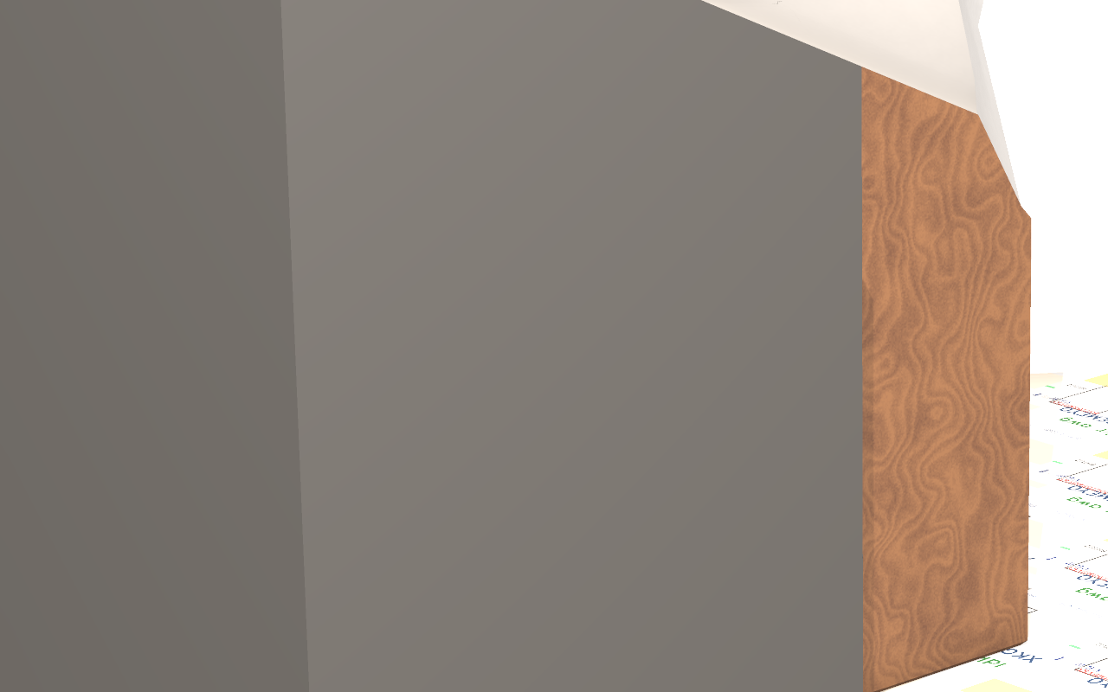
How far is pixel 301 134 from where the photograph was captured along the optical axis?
6.943 feet

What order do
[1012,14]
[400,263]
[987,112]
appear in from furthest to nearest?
[400,263] → [987,112] → [1012,14]

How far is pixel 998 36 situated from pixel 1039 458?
313.1 centimetres

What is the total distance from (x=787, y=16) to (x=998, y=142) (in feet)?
0.150

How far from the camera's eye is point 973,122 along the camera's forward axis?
300.0 centimetres

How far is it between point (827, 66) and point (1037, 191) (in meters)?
1.839

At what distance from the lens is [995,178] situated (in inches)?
119.17

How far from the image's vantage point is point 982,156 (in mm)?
3013

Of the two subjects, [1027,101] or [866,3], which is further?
[866,3]

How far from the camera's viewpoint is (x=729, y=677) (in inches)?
94.37

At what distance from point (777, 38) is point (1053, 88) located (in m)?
1.811

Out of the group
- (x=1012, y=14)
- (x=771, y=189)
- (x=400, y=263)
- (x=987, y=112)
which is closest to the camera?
(x=1012, y=14)

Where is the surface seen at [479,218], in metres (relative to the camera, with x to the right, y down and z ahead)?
(-0.040, -0.069, 2.205)

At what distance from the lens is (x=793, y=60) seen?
2.334 meters

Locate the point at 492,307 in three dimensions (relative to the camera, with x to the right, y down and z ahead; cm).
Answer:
(-3.3, -2.1, 222.4)

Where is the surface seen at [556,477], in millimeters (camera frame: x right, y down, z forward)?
(1, 74, 2278)

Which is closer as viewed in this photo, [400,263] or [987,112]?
[987,112]

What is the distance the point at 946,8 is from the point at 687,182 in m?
1.748

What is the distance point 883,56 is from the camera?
1.870ft

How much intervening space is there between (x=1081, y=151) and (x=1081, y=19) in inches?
0.68

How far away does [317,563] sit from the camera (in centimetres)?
217.9

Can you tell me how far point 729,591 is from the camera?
2.383 meters
